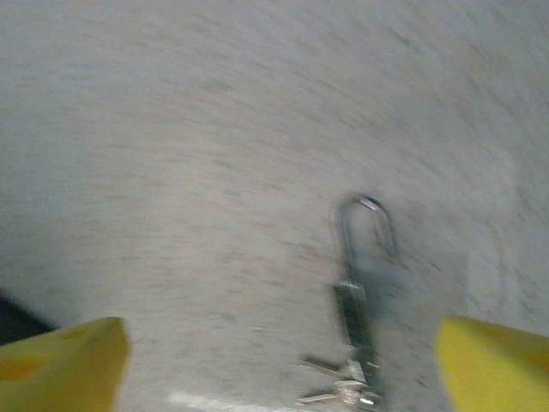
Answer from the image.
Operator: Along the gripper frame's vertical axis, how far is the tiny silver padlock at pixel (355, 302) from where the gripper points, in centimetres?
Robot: down by 3.6 centimetres
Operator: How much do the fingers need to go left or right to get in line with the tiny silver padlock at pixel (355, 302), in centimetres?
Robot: right by 3.6 centimetres
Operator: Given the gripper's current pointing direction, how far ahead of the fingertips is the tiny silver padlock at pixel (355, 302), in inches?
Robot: 2.1 inches
